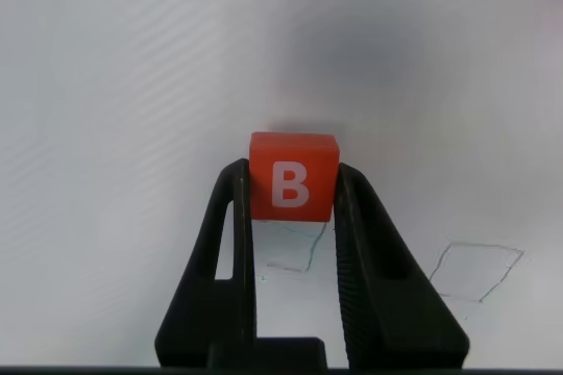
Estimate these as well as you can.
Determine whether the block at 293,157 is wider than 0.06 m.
No.

